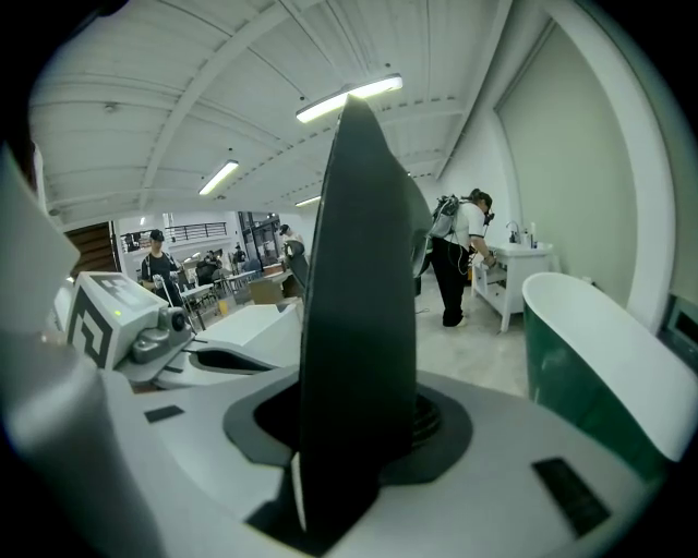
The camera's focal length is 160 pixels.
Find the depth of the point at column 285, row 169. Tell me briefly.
Around 2.98 m.
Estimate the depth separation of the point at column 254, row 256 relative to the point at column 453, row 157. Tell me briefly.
I'd say 1.95 m.
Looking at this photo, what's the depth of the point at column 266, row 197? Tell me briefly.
Approximately 4.16 m.
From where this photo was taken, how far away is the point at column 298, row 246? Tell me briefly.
About 1.48 m from the camera.
